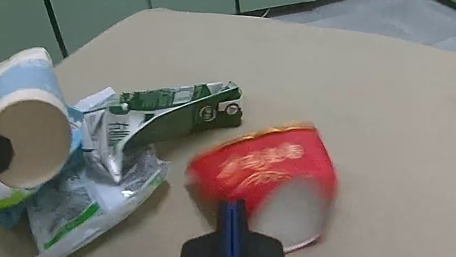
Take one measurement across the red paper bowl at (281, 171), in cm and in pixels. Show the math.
Physical span ≈ 7.5 cm
Edges: (245, 135), (294, 249)
Apparent span = √((294 − 245)² + (249 − 135)²) = 124 px
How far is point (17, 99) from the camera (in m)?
0.128
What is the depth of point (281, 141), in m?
0.203
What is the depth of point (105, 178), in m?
0.228
